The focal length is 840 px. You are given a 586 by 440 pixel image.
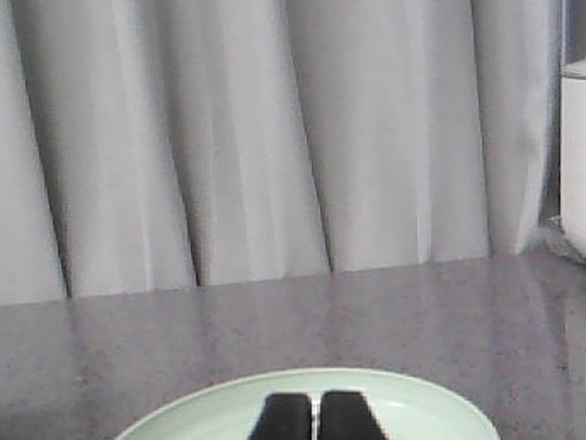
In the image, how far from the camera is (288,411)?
4.26 inches

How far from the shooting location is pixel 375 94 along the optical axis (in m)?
0.775

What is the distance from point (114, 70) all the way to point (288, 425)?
2.304ft

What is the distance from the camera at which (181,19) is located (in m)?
0.762

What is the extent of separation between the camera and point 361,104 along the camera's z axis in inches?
30.64

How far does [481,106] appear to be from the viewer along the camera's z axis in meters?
0.772

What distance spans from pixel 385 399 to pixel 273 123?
35.5 cm

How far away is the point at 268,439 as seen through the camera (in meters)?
0.100

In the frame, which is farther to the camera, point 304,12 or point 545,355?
point 304,12

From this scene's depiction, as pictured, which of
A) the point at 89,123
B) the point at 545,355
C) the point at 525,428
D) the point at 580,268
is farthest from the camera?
the point at 89,123

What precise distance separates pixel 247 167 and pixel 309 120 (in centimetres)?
7.2

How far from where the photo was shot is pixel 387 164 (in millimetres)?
788

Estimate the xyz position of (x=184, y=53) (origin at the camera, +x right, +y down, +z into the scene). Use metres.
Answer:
(-0.096, -0.149, 0.770)

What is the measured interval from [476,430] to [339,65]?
43.9 cm

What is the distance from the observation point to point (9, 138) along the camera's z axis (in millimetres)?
767

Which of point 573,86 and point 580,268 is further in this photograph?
point 580,268

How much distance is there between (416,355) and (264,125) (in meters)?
0.283

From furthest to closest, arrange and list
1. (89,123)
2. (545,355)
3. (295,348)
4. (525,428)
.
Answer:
(89,123)
(295,348)
(545,355)
(525,428)

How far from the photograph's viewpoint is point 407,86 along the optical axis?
76.7 centimetres

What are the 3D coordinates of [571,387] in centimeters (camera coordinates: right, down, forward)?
(16.6, 10.0, 50.2)

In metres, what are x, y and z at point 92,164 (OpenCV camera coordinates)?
(-0.184, -0.051, 0.793)

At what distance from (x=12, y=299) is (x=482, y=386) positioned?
0.479 m
